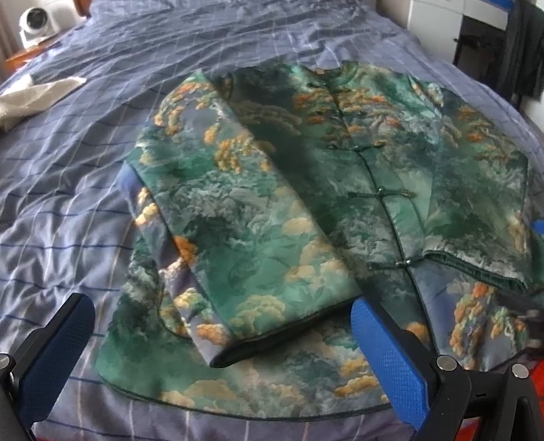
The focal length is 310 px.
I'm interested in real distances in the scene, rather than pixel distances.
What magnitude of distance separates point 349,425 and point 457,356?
11.6 cm

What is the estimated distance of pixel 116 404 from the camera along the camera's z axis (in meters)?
0.188

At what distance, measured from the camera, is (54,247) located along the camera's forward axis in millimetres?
275

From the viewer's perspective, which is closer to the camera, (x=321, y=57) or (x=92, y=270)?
(x=92, y=270)

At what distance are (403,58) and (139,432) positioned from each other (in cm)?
95.5

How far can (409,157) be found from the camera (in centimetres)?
42.0

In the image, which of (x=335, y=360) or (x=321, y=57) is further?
(x=321, y=57)

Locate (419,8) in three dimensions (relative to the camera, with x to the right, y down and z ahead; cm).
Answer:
(89.8, -116.3, 128.9)

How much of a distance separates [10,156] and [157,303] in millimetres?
410

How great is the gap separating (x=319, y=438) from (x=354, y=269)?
162mm

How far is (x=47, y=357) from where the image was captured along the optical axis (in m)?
0.064

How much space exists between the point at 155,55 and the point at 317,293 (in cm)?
72.2

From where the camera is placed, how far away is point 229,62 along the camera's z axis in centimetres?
63.8

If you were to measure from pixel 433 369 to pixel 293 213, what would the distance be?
0.810 ft

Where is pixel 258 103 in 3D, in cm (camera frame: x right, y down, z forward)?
(-1.8, -18.7, 47.0)

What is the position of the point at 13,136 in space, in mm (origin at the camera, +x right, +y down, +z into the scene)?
(-489, -161, 419)

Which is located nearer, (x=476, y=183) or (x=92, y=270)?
(x=92, y=270)

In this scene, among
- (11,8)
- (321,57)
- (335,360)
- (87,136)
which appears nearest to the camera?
(335,360)

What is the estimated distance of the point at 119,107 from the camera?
1.509ft

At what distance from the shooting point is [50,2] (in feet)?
4.207

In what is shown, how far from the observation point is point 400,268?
11.64 inches

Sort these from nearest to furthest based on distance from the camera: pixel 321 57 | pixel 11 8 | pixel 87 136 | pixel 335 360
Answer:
pixel 335 360 → pixel 87 136 → pixel 321 57 → pixel 11 8

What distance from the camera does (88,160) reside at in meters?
0.375
